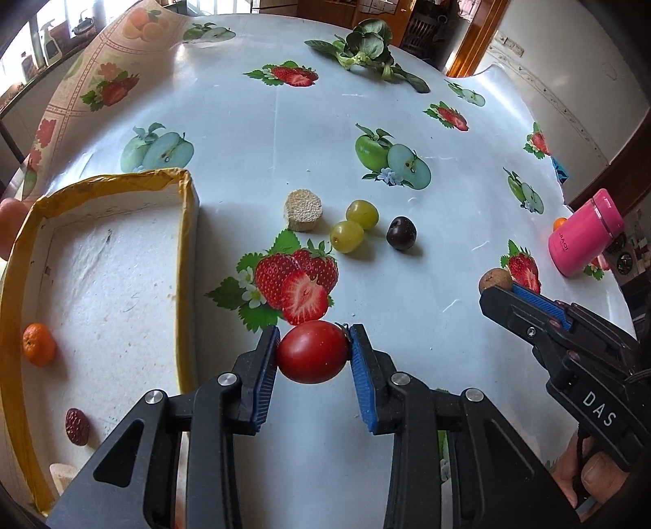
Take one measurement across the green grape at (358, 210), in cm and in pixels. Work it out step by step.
Physical span ≈ 2.6 cm
Opposite edges: (349, 205), (377, 222)
Span in pixels = √((377 − 349)² + (222 − 205)²) = 33 px
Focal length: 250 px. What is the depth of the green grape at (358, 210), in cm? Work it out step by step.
Depth = focal length × physical span / span in pixels = 250 × 2.6 / 33 = 19.7 cm
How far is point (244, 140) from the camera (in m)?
0.217
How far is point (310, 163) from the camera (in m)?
0.222
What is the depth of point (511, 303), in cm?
10.0
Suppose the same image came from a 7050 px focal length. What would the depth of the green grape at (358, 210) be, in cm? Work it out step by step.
Depth = focal length × physical span / span in pixels = 7050 × 2.6 / 33 = 555.5 cm
